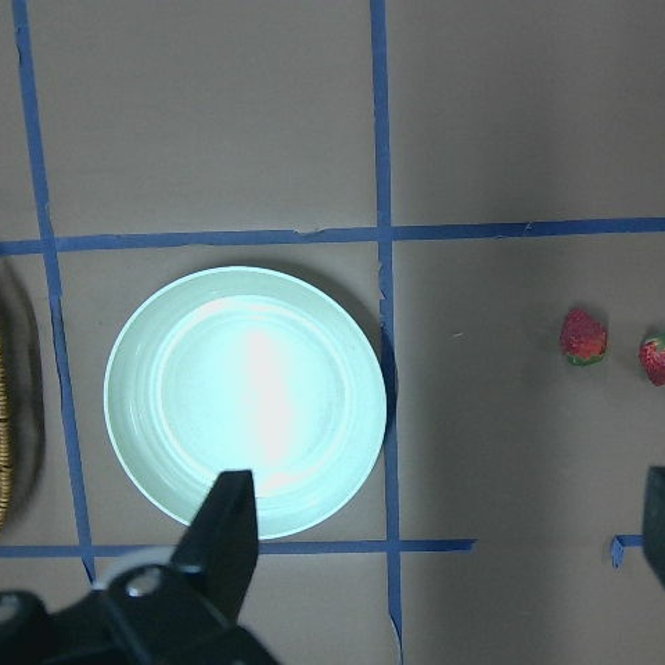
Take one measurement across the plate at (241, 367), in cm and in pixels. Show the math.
Actual span ≈ 19.8 cm
Edge pixels: (105, 373), (384, 426)
Span in the image = √((384 - 105)² + (426 - 373)²) = 284 px
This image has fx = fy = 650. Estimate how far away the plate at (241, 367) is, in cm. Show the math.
Depth = focal length × actual span / span in the image = 650 × 19.8 / 284 = 45.3 cm
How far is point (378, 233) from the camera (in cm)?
44.6
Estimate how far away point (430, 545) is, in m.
0.493
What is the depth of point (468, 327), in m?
0.459
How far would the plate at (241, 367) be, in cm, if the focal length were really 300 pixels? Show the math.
Depth = focal length × actual span / span in the image = 300 × 19.8 / 284 = 20.9 cm
